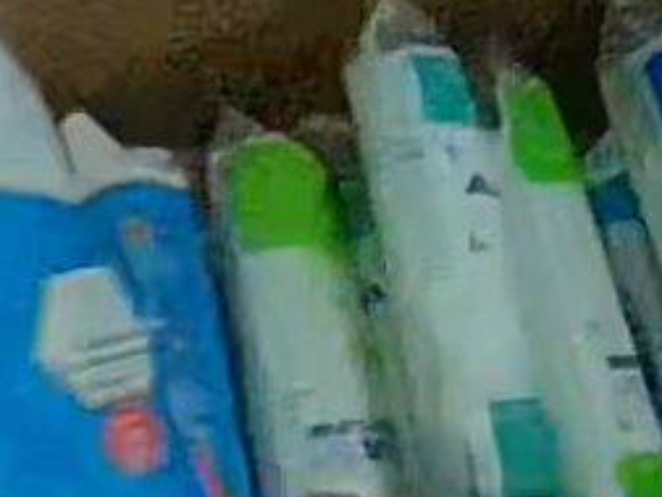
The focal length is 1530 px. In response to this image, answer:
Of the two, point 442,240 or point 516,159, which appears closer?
point 442,240

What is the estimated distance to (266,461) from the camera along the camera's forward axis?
2.694ft

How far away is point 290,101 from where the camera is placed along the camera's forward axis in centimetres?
89.7

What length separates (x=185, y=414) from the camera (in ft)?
2.71

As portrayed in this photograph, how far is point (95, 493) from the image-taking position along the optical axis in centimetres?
27.7

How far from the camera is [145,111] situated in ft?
2.90

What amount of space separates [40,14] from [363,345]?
256mm

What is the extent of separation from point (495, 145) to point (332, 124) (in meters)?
0.11

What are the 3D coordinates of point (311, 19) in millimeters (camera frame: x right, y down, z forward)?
(-12, -132, 886)

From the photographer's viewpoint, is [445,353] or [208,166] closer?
[445,353]

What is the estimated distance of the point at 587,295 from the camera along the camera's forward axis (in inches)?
33.81

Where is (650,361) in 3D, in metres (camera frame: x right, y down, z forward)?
(0.166, 0.059, 0.836)

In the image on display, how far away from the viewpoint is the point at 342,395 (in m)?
0.83

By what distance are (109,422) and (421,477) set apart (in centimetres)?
52.1

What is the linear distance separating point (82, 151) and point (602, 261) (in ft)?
0.97

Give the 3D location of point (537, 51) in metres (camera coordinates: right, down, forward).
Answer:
(0.115, -0.111, 0.879)

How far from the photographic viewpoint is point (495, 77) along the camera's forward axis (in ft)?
2.90

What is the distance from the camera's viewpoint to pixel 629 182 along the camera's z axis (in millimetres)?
856

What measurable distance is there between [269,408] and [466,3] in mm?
255

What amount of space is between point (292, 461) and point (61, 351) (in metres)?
0.55
